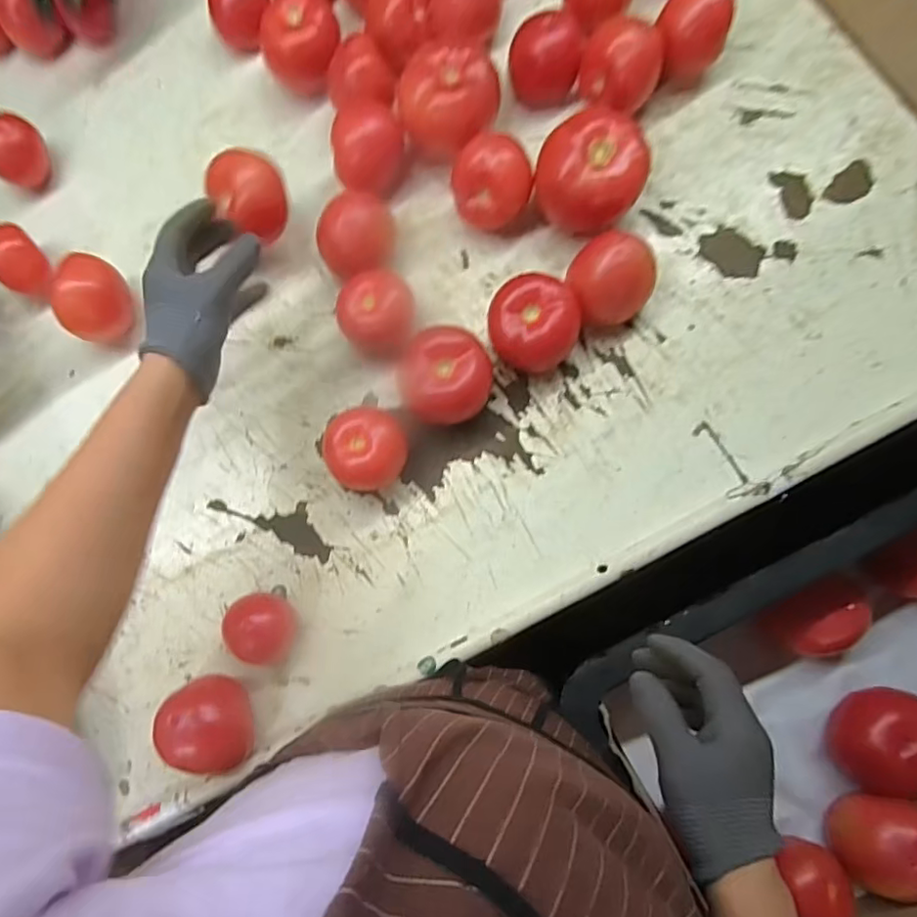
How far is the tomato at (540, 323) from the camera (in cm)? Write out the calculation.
Opposite edges: (534, 272), (534, 375)
Real size ≈ 8.8 cm
Size in pixels = 375 - 272 = 103 px
Focal length ≈ 590 px
Distance from the camera = focal length · real size / size in pixels = 590 · 8.8 / 103 = 50.4 cm
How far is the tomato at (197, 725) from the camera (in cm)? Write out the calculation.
Opposite edges: (152, 725), (255, 725)
Real size ≈ 8.9 cm
Size in pixels = 255 - 152 = 103 px
Distance from the camera = focal length · real size / size in pixels = 590 · 8.9 / 103 = 51.0 cm
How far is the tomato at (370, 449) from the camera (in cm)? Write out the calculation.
Opposite edges: (364, 405), (364, 493)
Real size ≈ 7.6 cm
Size in pixels = 493 - 405 = 88 px
Distance from the camera = focal length · real size / size in pixels = 590 · 7.6 / 88 = 51.0 cm
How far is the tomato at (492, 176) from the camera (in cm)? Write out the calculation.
Opposite edges: (492, 131), (492, 235)
Real size ≈ 9.0 cm
Size in pixels = 235 - 131 = 104 px
Distance from the camera = focal length · real size / size in pixels = 590 · 9.0 / 104 = 51.1 cm
